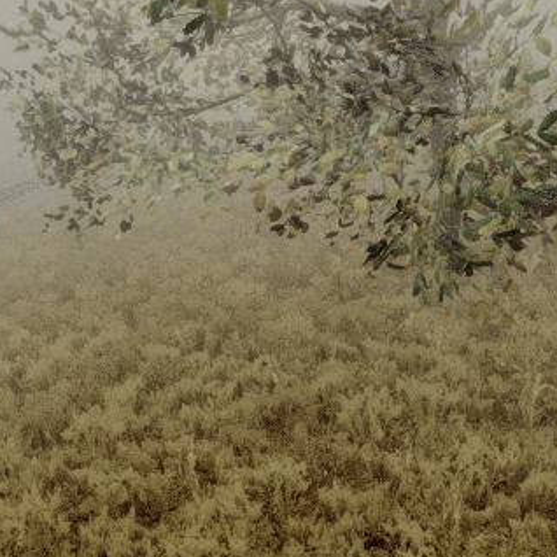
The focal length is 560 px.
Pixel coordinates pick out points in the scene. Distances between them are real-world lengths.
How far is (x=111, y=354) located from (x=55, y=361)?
0.99m

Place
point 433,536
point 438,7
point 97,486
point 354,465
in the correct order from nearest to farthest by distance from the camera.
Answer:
point 433,536
point 97,486
point 354,465
point 438,7

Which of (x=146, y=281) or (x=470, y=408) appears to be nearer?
(x=470, y=408)

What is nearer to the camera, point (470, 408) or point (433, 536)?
point (433, 536)

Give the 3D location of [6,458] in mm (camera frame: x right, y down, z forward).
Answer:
(-2875, 1895, 5534)

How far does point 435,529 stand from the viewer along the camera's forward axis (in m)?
4.49

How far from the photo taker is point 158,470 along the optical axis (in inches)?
220

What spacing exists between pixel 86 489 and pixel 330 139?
4.30m

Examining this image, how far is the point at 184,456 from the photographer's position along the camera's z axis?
19.1 ft

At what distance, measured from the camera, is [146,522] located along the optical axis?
515cm

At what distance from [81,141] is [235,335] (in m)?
3.98

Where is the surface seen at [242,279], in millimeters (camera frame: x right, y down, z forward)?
(-762, 33, 11004)

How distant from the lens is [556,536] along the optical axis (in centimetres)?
470

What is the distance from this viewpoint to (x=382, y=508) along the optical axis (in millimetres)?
4674

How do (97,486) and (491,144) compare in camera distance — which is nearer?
(491,144)

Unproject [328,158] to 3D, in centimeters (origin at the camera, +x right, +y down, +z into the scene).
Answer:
(46, -119, 576)

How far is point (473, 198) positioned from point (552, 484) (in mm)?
2431

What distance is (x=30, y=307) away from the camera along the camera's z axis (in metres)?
9.61

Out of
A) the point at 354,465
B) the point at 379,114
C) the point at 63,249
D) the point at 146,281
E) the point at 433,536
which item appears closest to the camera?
the point at 433,536

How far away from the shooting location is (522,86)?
3.64m

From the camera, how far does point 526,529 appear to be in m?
4.70

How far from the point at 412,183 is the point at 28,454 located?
5032 mm
